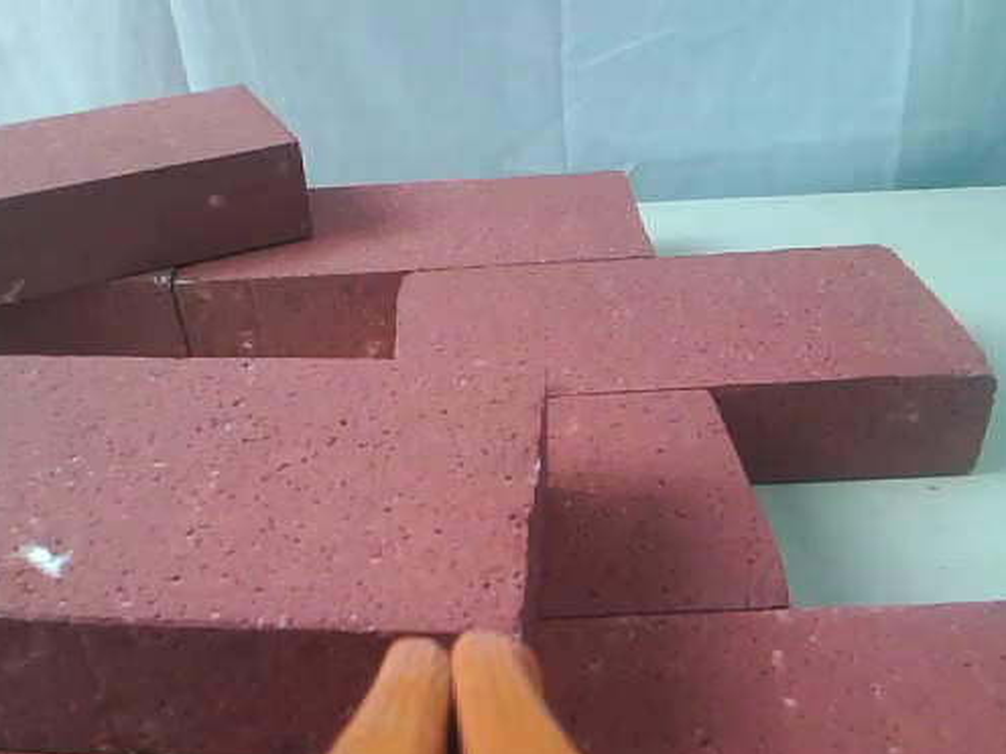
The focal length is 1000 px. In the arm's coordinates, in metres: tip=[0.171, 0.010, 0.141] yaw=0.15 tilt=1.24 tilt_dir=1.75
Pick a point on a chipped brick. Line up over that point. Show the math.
Chipped brick: pixel (181, 498)
Where the gripper would land: below the image
Error right in the image ≈ -0.077 m
Error up in the image ≈ 0.125 m
Image right, in the arm's axes = (cos(yaw), sin(yaw)) = (cos(0.15), sin(0.15)) = (0.989, 0.149)
Image up, in the arm's axes = (-sin(yaw), cos(yaw)) = (-0.149, 0.989)
Move = error right * image right + error up * image up = -0.077 * (0.989, 0.149) + 0.125 * (-0.149, 0.989) = (-0.095, 0.112) m
Goal = tip + move = (0.171, 0.010) + (-0.095, 0.112) = (0.076, 0.122) m
Length of the move = sqrt((-0.095)^2 + 0.112^2) = 0.147 m
Lined up before the move (within 0.02 m)? 0.147 >= 0.02, so no
